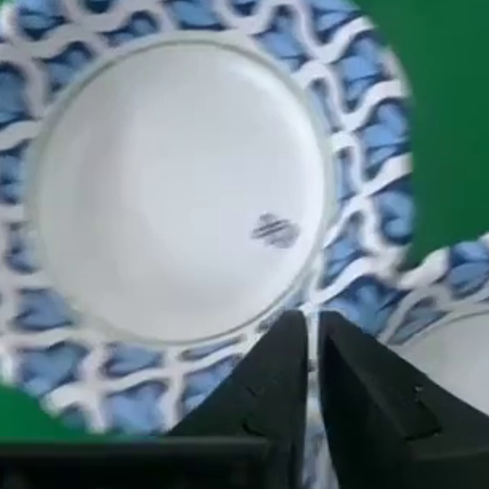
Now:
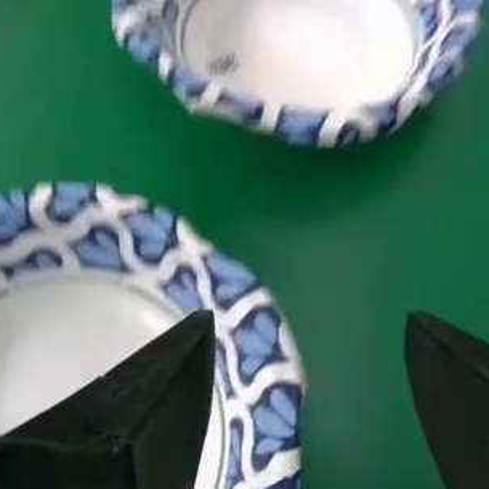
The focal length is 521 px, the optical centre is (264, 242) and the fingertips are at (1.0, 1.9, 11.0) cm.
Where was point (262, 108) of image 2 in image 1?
out of view
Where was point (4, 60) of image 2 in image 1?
out of view
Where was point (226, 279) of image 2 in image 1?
[325, 11]
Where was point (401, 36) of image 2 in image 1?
out of view
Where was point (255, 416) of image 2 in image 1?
[364, 137]
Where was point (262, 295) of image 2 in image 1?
[362, 24]
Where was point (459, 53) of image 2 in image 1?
out of view
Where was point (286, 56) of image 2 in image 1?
out of view
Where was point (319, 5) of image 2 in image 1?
out of view
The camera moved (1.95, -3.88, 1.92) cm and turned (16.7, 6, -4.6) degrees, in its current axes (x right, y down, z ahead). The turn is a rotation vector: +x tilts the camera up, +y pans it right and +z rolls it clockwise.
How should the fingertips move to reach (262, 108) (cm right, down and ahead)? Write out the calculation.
Match in image 1: out of view, so can't triangulate
Depth by eye: about 22.0 cm
Right of the camera = (x - centre x) * depth / focal length = (262 - 264) * 22.0 / 521 = -0.1 cm
Down from the camera = (y - centre y) * depth / focal length = (108 - 242) * 22.0 / 521 = -5.7 cm
Offset = (right, down, depth) - fingertips = (-0.1, -5.7, 22.0) - (1.0, 1.9, 11.0) = (-1.1, -7.6, 11.0) cm
Is that point where the fingertips would close? no
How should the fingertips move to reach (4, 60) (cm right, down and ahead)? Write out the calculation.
Match in image 1: out of view, so can't triangulate
Depth by eye: about 28.1 cm
Right of the camera: about -14.2 cm
Down from the camera: about -10.0 cm
Offset = (right, down, depth) - fingertips = (-14.2, -10.0, 28.1) - (1.0, 1.9, 11.0) = (-15.2, -11.9, 17.1) cm
Is that point where the fingertips would close? no
